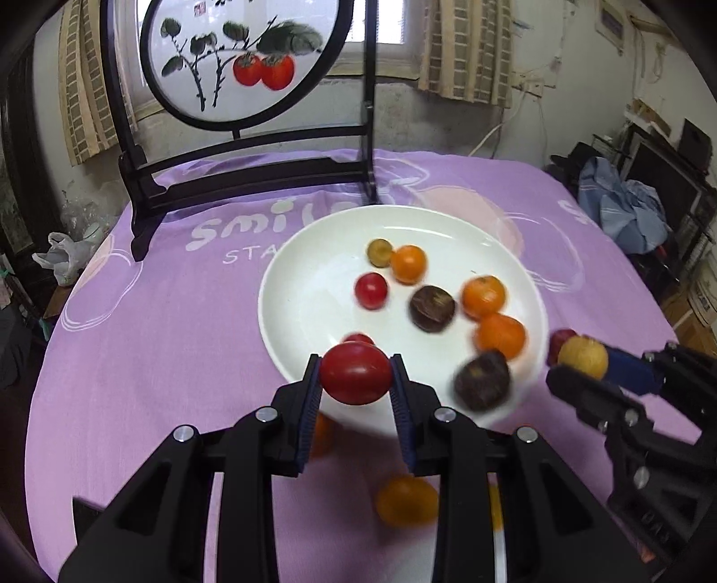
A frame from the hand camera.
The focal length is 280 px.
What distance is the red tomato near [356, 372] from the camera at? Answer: The red tomato near [356, 372] sits about 10.3 cm away.
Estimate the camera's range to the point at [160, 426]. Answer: Estimated at 16.7 cm.
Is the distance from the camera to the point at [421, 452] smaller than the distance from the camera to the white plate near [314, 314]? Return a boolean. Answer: true
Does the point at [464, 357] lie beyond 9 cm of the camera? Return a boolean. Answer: true
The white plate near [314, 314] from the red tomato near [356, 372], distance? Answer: Somewhere around 14.4 cm.
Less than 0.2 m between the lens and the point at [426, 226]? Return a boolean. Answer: false
